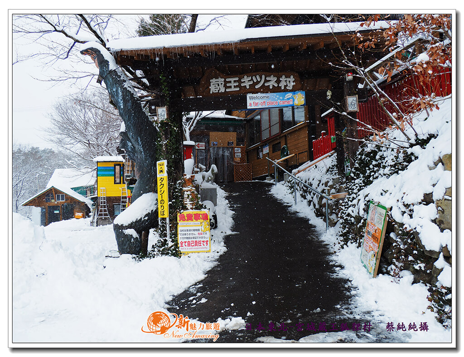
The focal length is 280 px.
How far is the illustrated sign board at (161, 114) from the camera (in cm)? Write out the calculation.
Endpoints: (161, 106), (161, 121)
Real size: about 35.2 cm
Size in pixels = 121 - 106 = 15 px
Depth = focal length * real size / size in pixels = 280 * 35.2 / 15 = 657.1 cm
